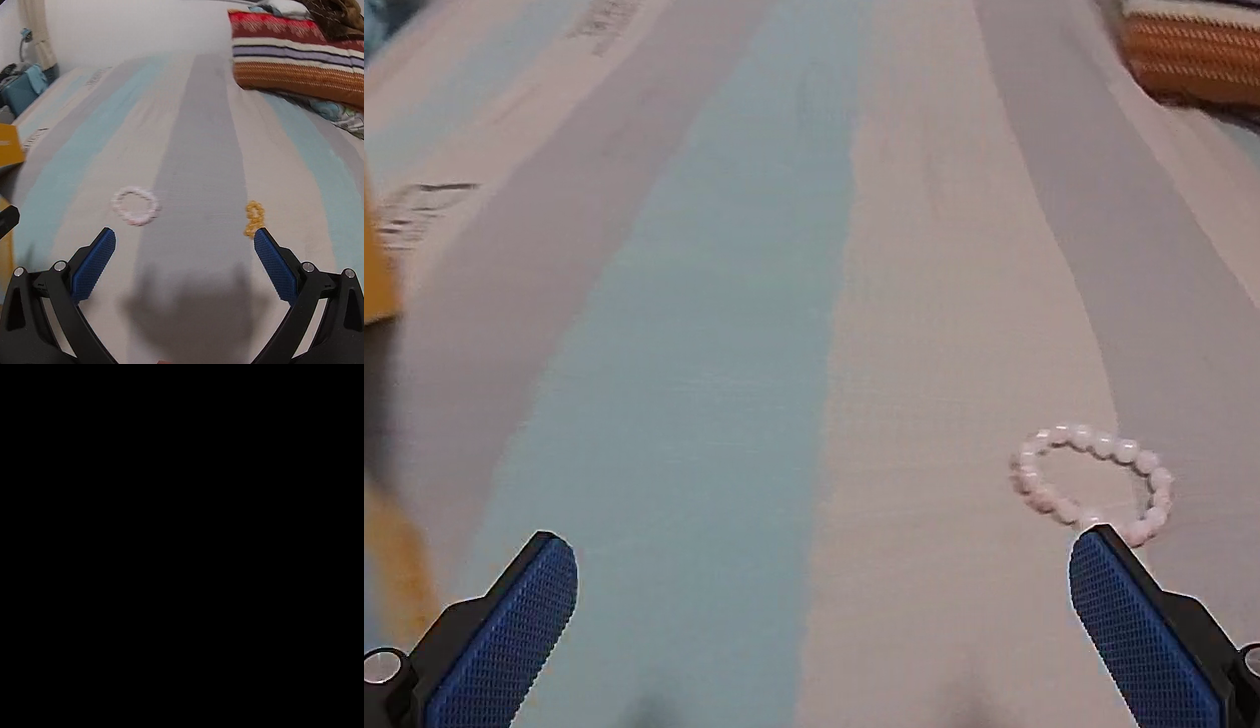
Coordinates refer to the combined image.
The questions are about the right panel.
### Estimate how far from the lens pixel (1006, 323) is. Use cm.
About 33.8 cm from the camera.

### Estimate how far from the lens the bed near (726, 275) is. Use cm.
About 36.9 cm from the camera.

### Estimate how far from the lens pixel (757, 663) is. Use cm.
About 21.0 cm from the camera.

